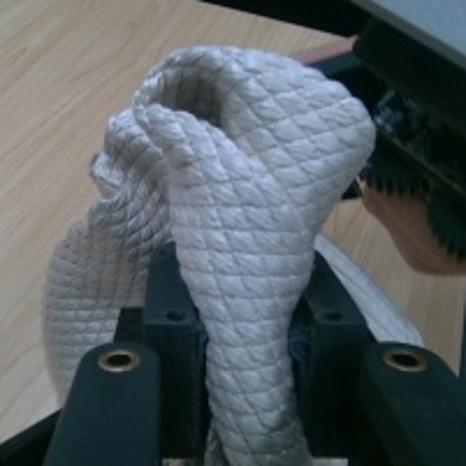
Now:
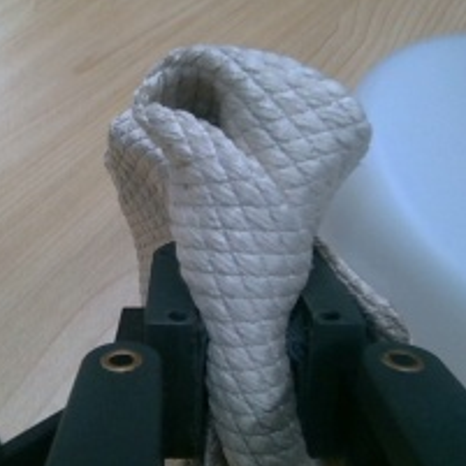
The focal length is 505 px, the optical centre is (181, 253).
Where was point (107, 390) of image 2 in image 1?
on the gripper
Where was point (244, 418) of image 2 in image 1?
moved
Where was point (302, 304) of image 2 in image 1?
on the gripper
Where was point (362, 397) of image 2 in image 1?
on the gripper
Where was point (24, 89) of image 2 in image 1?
out of view
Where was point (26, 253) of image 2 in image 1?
out of view
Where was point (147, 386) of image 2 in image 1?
on the gripper
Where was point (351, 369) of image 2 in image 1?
on the gripper
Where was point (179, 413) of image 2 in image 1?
on the gripper
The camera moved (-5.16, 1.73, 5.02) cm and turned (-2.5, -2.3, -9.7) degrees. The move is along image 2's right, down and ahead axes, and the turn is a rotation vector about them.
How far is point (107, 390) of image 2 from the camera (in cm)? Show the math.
Match in image 1: it moves with the camera, so can't triangulate
Depth ≈ 6.5 cm
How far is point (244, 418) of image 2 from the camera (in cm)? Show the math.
Match in image 1: it moved, so can't triangulate
Depth ≈ 8.1 cm
